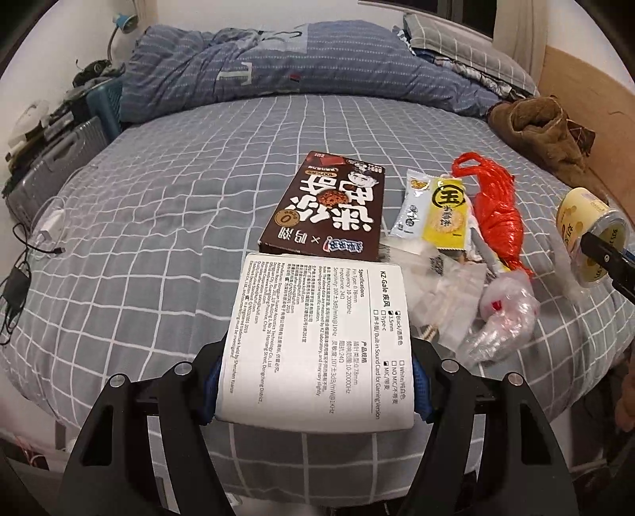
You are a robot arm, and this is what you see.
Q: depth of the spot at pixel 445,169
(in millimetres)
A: The distance from the camera to the spot at pixel 445,169 is 355 mm.
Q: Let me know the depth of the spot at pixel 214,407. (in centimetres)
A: In this image, the depth of the spot at pixel 214,407 is roughly 6.7 cm.
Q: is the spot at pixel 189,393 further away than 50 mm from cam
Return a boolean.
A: true
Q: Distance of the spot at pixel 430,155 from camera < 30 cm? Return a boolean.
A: false
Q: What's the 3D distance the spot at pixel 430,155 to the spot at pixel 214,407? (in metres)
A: The segment joining the spot at pixel 430,155 and the spot at pixel 214,407 has a length of 0.479 m.
